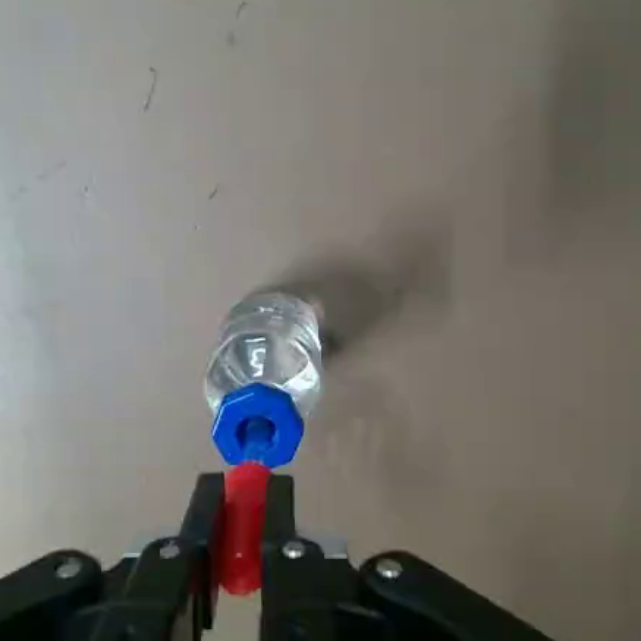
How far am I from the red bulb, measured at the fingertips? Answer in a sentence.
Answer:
It's 23mm.
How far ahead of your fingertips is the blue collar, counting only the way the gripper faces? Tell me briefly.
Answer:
71mm or so.
